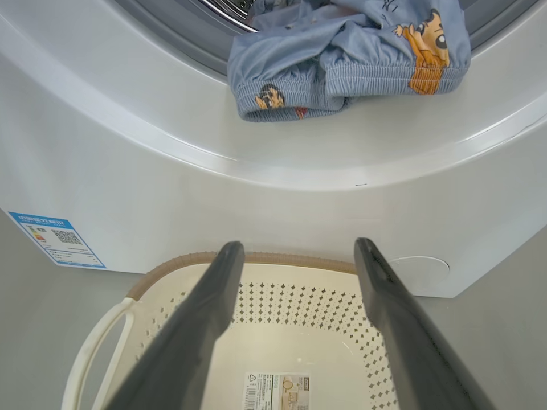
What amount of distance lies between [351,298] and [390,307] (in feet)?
0.878

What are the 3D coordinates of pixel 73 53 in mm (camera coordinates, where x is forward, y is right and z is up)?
(188, -131, 99)

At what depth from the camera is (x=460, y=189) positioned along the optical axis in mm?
229

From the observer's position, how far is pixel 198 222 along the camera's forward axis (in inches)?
11.61

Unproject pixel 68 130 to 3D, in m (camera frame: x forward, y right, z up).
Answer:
(0.218, -0.152, 0.055)

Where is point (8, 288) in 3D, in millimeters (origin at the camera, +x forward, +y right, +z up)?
(386, -344, -108)

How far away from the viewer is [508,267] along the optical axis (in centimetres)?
45.0

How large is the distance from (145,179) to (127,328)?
0.130m

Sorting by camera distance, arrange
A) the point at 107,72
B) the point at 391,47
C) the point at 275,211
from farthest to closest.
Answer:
the point at 275,211, the point at 107,72, the point at 391,47

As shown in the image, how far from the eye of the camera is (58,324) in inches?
14.22

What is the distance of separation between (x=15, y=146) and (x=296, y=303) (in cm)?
30.7

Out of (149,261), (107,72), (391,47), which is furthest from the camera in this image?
(149,261)

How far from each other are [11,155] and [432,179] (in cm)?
35.2

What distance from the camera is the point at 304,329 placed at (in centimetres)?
36.9

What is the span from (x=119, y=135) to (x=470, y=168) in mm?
279

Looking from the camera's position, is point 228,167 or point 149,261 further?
point 149,261

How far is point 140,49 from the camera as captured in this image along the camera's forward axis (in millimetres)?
185

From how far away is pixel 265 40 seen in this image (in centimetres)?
15.5

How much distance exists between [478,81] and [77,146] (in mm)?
303

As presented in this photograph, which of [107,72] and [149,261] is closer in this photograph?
[107,72]

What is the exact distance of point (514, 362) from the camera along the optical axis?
0.350 metres

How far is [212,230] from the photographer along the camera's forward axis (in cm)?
30.5

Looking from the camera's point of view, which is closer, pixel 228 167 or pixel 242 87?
pixel 242 87
